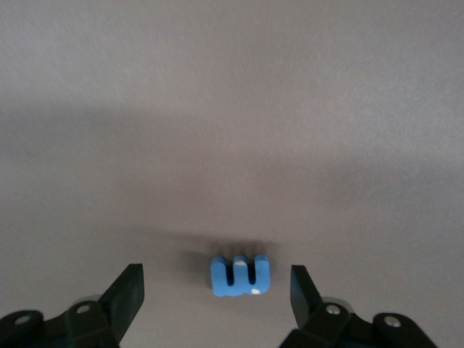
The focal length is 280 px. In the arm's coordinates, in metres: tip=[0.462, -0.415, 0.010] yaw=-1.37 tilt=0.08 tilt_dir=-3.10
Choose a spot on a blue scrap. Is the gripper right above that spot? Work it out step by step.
Blue scrap: at (234, 278)
Spot straight below the gripper: (217, 274)
Gap right in the picture ≈ 0.010 m
Gap up in the picture ≈ -0.003 m
Picture right, in the arm's axes = (cos(yaw), sin(yaw)) = (cos(-1.37), sin(-1.37)) = (0.199, -0.980)
Picture up, in the arm's axes = (-sin(yaw), cos(yaw)) = (0.980, 0.199)
Move = gap right × picture right + gap up × picture up = 0.010 × (0.199, -0.980) + (-0.003) × (0.980, 0.199) = (-0.001, -0.010) m
New position = tip + move = (0.462, -0.415) + (-0.001, -0.010) = (0.461, -0.425) m
Distance to move = √((-0.001)² + (-0.010)²) = 0.010 m
Lined up (within 0.02 m)? 0.010 < 0.02, so yes
